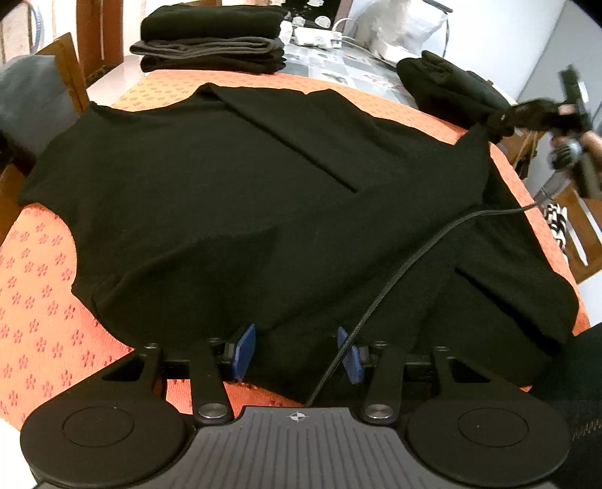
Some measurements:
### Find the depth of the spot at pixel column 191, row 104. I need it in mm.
303

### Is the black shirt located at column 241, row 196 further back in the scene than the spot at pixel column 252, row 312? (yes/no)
yes

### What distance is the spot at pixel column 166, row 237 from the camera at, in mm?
193

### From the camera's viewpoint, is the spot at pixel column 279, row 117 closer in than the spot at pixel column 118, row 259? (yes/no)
no

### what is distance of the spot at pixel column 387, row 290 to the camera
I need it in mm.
202

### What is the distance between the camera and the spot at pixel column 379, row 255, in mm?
213

